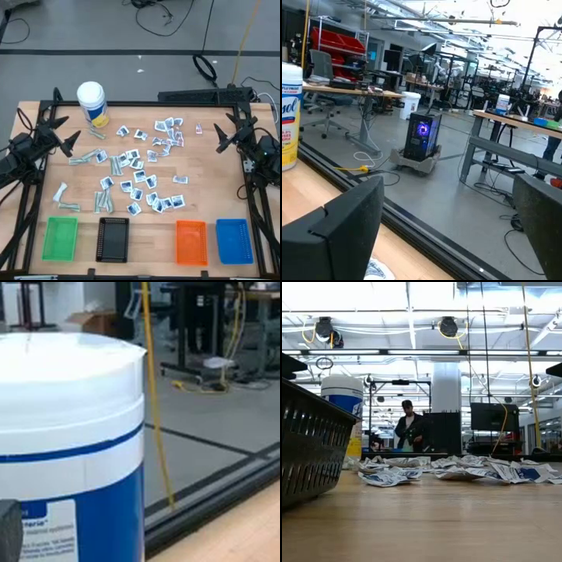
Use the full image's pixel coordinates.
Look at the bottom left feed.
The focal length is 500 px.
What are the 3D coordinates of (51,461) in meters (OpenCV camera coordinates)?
(-0.032, 0.014, 0.183)

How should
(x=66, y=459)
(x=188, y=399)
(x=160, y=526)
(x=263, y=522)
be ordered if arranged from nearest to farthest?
(x=66, y=459)
(x=160, y=526)
(x=263, y=522)
(x=188, y=399)

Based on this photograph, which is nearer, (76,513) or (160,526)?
(76,513)

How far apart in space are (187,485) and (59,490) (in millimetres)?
2330

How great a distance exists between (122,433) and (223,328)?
476.0cm

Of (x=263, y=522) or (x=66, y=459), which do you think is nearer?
(x=66, y=459)

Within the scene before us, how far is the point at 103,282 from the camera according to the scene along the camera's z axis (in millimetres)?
6170

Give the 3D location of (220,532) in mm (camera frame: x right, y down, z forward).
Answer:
(78, 106, 477)

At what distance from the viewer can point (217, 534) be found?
18.52 inches

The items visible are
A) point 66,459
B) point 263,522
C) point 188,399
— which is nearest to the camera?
point 66,459

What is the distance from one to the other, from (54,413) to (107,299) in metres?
6.222

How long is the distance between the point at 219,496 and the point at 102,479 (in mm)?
337

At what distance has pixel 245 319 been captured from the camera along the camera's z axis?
4786mm

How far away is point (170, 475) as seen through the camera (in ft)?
8.570

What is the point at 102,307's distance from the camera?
617.3 cm

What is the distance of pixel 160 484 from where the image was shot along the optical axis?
246.6 centimetres

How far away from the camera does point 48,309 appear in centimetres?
623.4

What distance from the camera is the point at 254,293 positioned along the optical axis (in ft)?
14.232

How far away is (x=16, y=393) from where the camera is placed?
0.176 meters

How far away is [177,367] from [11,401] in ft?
15.469

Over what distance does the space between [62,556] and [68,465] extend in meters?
0.039

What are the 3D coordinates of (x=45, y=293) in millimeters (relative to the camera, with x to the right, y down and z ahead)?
(-1169, -1588, 6208)

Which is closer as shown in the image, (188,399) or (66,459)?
(66,459)
